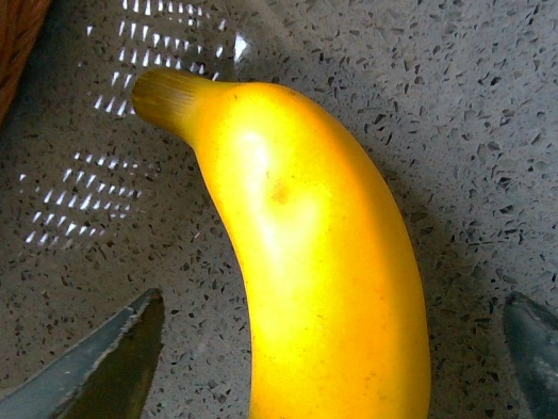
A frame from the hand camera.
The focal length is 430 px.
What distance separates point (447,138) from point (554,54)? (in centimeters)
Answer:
Roughly 3.3 centimeters in a straight line.
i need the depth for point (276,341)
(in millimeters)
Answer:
85 millimeters.
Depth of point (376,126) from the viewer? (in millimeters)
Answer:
About 117 millimeters.
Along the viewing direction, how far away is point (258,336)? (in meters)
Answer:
0.090 meters from the camera.
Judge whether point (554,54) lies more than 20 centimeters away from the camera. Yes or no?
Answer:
no
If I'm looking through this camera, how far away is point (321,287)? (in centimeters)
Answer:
Roughly 8.2 centimeters.
